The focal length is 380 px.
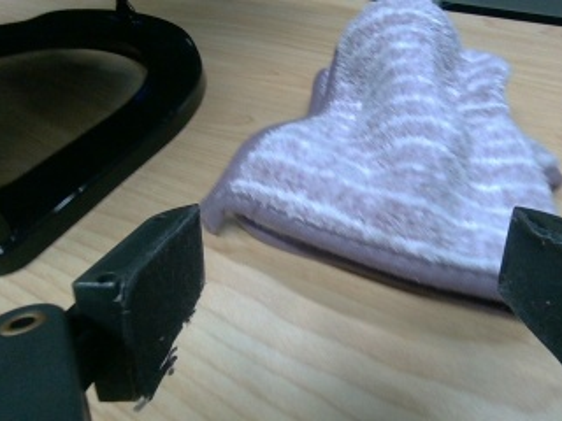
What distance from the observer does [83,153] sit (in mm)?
215

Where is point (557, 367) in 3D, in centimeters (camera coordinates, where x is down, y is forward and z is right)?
(5.5, 12.5, 9.7)

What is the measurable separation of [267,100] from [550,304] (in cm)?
22.2

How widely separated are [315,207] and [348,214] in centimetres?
1.3

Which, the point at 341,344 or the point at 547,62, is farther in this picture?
the point at 547,62

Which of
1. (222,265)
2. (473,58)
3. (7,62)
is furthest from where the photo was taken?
(7,62)

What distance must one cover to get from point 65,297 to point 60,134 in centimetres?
13.1

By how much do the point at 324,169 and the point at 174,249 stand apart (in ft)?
0.265

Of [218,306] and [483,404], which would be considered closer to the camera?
[483,404]

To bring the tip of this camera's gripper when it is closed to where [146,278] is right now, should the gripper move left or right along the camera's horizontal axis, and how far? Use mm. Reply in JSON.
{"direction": "left", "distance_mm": 43}

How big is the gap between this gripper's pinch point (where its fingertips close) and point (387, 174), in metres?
0.042

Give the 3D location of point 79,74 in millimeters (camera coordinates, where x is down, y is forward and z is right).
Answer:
(-106, 311, -156)

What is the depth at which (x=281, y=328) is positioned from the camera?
0.477 ft

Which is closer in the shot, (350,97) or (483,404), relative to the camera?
(483,404)

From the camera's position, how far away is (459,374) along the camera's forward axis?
0.127 m

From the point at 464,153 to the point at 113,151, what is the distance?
0.584 feet

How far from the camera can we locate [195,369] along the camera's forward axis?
0.453 ft

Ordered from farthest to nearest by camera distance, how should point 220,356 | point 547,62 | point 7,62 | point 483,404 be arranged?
point 7,62, point 547,62, point 220,356, point 483,404

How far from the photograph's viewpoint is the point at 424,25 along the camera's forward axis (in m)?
0.184

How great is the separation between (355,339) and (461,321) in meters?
0.041

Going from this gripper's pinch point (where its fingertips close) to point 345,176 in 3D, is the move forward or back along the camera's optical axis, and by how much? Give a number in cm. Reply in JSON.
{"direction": "forward", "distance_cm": 3.4}

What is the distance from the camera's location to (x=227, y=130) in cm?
24.1

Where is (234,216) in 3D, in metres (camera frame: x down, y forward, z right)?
(0.003, 0.189, -0.022)

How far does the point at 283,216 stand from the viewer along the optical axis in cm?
14.9

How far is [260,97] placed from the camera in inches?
10.54

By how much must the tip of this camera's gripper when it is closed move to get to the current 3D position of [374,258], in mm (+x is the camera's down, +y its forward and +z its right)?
(11, 25, 16)

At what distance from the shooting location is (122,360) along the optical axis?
0.219ft
